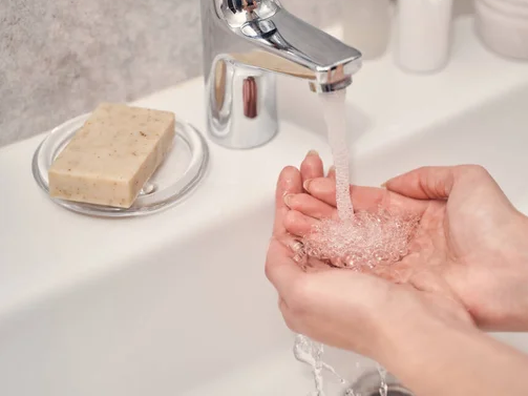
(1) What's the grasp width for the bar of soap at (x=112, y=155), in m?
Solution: 0.059 meters
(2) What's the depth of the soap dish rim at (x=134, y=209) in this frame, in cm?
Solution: 78.3 centimeters
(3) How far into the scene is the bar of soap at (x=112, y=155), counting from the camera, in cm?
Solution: 77.4 centimeters
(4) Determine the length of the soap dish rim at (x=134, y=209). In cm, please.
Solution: 11.9 centimeters
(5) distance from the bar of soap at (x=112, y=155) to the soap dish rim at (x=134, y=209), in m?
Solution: 0.039 meters
